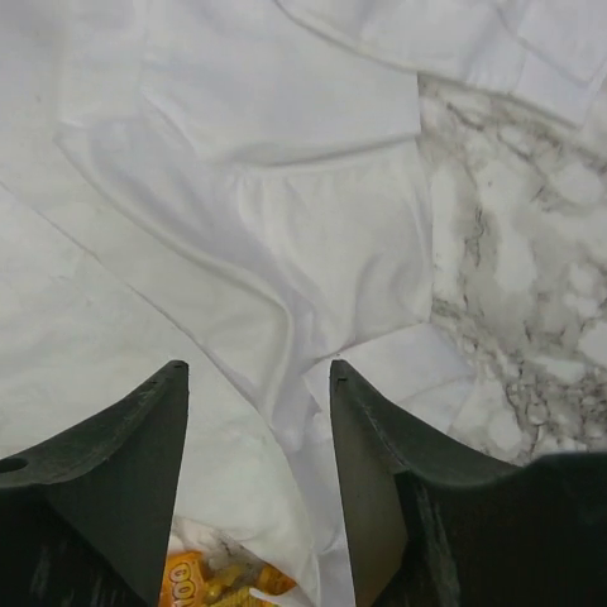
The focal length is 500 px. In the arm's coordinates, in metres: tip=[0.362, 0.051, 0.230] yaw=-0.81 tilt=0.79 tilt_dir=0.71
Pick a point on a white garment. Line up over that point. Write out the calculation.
White garment: pixel (545, 53)
Where the gripper would land: (256, 314)
Gap right in the picture ≈ 0.204 m
Gap up in the picture ≈ 0.175 m
Picture right, in the arm's axes = (cos(yaw), sin(yaw)) = (cos(-0.81), sin(-0.81)) = (0.689, -0.724)
Picture up, in the arm's axes = (-sin(yaw), cos(yaw)) = (0.724, 0.689)
Move = gap right * picture right + gap up * picture up = 0.204 * (0.689, -0.724) + 0.175 * (0.724, 0.689) = (0.267, -0.027) m
Goal = tip + move = (0.362, 0.051) + (0.267, -0.027) = (0.629, 0.024) m
Length of the move = sqrt(0.267^2 + (-0.027)^2) = 0.268 m
Lined up to begin with (within 0.02 m)? 0.268 >= 0.02, so no
